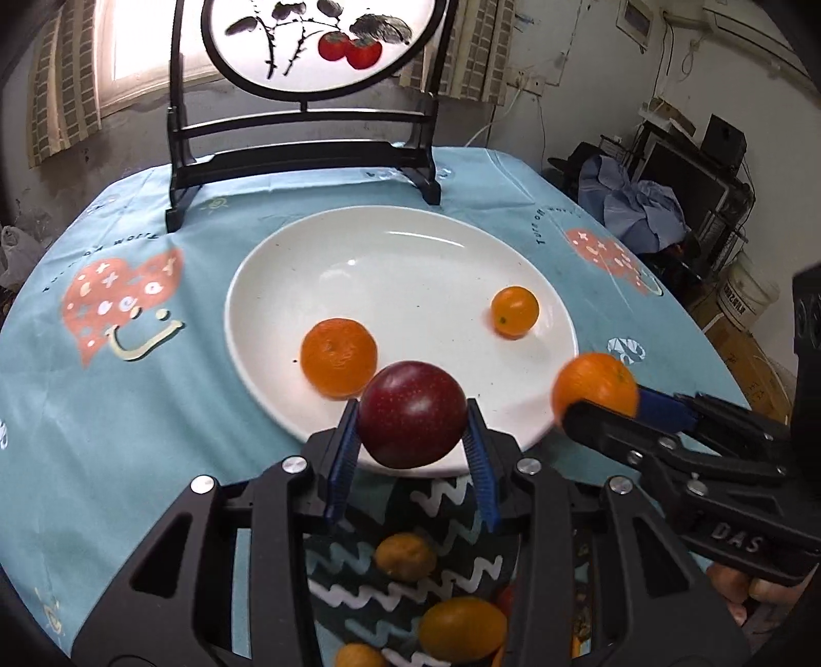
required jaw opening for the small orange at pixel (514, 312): 3.8 centimeters.
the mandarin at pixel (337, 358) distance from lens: 16.6 centimeters.
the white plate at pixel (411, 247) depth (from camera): 29.8 centimeters.
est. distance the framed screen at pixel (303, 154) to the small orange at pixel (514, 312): 33.6 centimeters.
